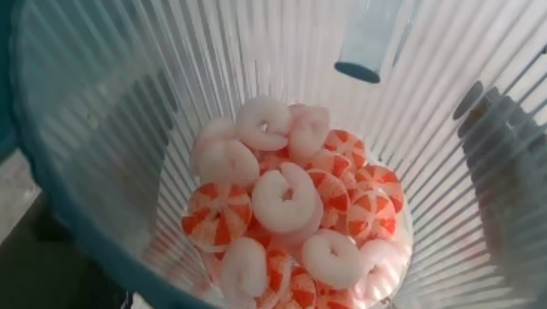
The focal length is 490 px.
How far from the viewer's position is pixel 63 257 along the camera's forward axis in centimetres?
7.6

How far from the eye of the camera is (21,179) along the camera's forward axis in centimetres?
20.6

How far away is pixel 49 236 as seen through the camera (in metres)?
0.08

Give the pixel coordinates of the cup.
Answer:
[172, 9]

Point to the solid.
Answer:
(291, 224)

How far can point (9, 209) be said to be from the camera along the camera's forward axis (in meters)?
0.20
